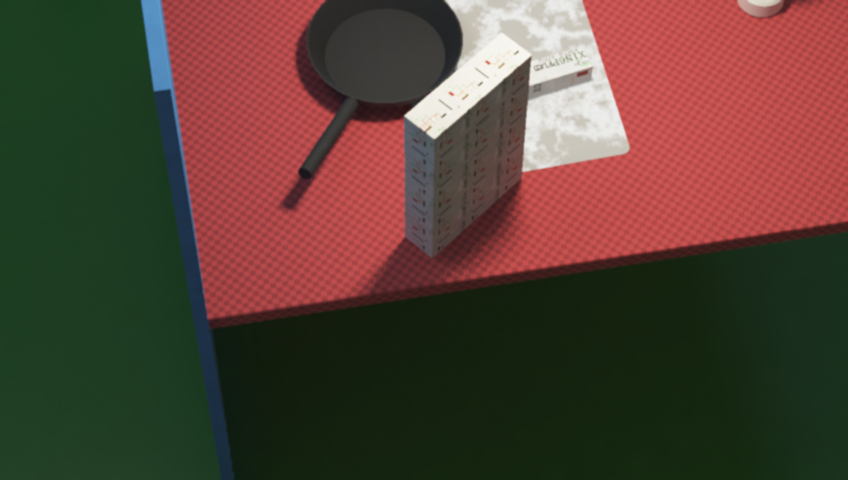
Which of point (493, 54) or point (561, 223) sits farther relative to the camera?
point (561, 223)

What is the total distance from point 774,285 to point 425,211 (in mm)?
1018

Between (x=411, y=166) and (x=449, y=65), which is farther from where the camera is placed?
(x=449, y=65)

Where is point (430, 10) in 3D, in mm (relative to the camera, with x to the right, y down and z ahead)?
(10, -357, 3273)

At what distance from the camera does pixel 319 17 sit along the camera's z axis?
324.5 centimetres

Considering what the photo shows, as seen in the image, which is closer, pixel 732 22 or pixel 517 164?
pixel 517 164

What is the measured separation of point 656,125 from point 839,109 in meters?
0.283

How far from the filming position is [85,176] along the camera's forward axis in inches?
152.72

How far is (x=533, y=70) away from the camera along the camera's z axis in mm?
3193

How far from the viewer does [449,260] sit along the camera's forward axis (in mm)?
3055

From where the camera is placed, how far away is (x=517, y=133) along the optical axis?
3.011m

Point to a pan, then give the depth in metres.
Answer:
(379, 56), 3.247 metres

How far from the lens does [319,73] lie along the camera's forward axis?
10.425 feet

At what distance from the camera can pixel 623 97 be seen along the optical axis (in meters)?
3.213

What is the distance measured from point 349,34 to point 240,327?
67.9 centimetres

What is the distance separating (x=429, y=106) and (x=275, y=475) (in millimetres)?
964

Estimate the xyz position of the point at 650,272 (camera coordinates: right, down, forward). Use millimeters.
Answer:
(407, 58, 3775)

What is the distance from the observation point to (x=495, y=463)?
3.570m
